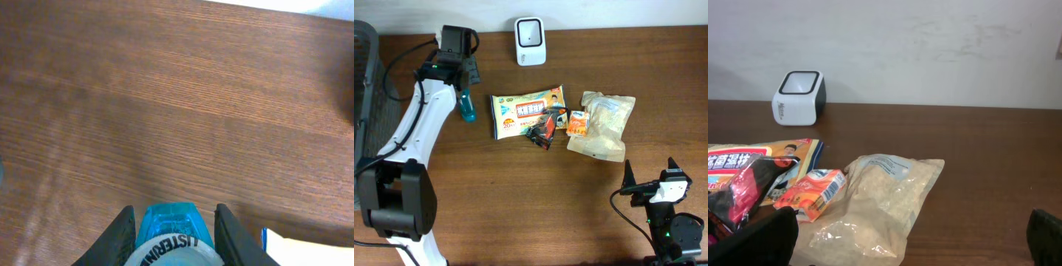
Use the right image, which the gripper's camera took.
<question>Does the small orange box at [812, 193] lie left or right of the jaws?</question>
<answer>Left.</answer>
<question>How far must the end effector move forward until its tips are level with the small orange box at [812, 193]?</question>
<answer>15.2 centimeters.</answer>
